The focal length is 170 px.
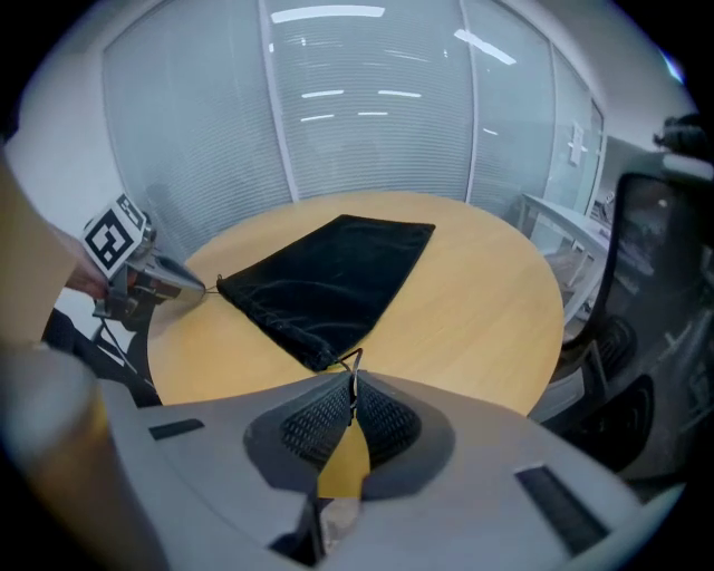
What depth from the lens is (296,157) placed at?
676 millimetres

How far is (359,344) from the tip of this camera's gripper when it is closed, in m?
0.045

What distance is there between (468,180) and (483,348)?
1229 mm

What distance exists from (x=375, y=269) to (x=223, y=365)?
0.212 meters

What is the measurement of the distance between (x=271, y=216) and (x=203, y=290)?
0.465 metres

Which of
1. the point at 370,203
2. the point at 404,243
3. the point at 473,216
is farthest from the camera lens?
the point at 370,203

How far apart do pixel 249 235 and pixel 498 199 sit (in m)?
1.597

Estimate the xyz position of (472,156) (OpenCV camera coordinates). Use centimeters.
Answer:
(72.8, -83.0, 76.8)

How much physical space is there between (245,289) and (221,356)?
0.348ft

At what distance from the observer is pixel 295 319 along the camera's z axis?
0.560 feet

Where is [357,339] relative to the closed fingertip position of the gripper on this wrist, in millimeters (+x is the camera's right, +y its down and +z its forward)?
(8, -6, 44)

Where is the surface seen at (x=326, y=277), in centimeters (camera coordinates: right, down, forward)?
(-4.0, -1.6, 22.4)

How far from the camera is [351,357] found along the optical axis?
141 millimetres

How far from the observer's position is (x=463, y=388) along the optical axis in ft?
0.354

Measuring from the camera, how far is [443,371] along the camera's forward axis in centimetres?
12.1

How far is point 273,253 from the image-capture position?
30.3 cm

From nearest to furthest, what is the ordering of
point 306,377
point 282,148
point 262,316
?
point 306,377
point 262,316
point 282,148

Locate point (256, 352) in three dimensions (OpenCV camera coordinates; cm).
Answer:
(-10.1, 6.4, 14.9)

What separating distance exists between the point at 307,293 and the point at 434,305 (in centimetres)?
14.9

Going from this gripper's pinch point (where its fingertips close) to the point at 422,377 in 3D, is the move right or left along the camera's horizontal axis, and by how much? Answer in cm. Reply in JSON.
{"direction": "right", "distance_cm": 6.0}

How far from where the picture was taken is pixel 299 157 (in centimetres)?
67.9

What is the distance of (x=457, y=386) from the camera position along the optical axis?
0.361ft

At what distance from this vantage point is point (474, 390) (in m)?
0.104

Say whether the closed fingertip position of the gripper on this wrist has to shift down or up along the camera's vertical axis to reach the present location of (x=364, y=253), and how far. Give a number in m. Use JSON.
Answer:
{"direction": "up", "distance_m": 0.109}

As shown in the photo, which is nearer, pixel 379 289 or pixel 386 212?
pixel 379 289

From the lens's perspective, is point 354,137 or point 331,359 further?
point 354,137

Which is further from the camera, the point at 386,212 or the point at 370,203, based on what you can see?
the point at 370,203
